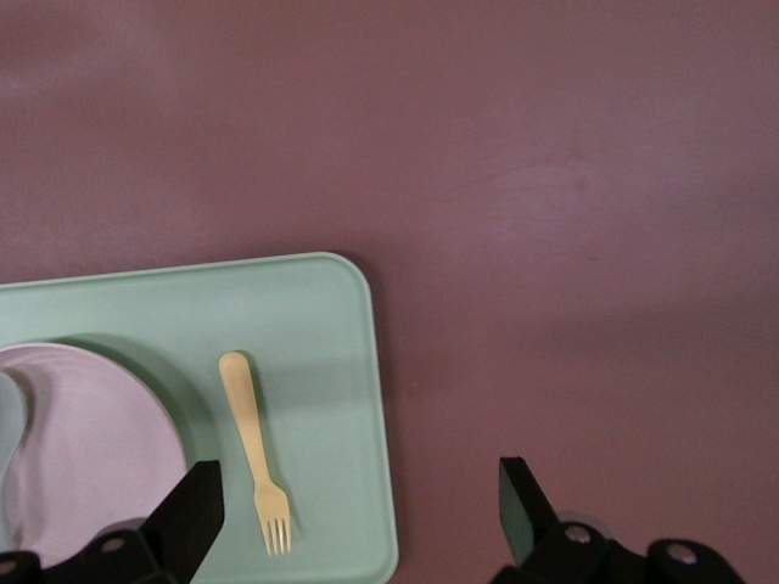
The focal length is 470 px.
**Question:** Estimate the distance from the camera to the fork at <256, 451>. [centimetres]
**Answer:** Roughly 35.3 centimeters.

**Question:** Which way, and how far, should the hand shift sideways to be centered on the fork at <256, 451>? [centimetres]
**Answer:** Left by 9.0 centimeters.

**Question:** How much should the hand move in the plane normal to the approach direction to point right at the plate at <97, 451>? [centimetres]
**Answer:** Left by 21.3 centimeters / down by 8.4 centimeters.

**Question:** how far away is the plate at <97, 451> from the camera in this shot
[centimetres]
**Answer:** Roughly 35.8 centimeters.

